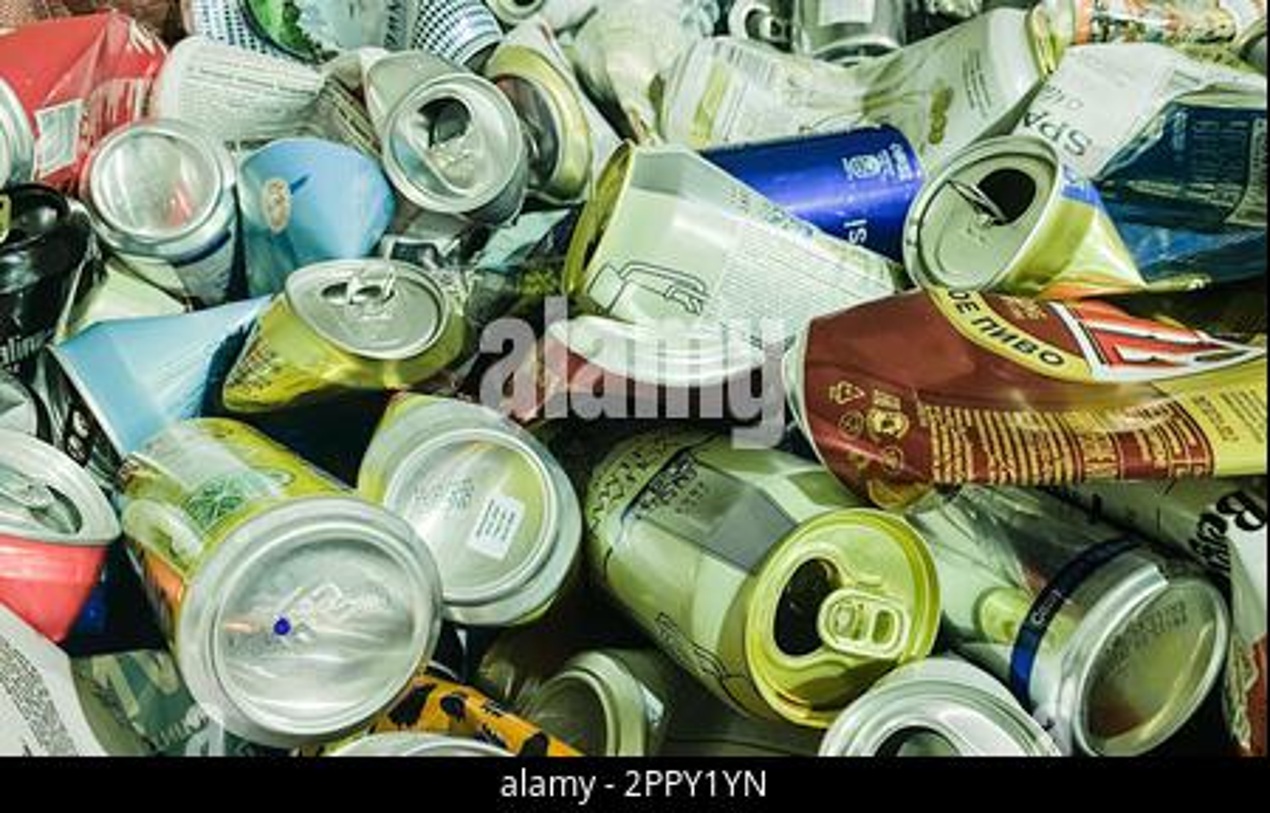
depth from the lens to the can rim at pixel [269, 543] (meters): 0.623
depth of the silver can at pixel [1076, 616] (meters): 0.648
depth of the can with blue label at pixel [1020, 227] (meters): 0.713
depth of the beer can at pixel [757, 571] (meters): 0.637
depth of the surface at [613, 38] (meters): 0.889
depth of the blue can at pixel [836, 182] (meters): 0.761
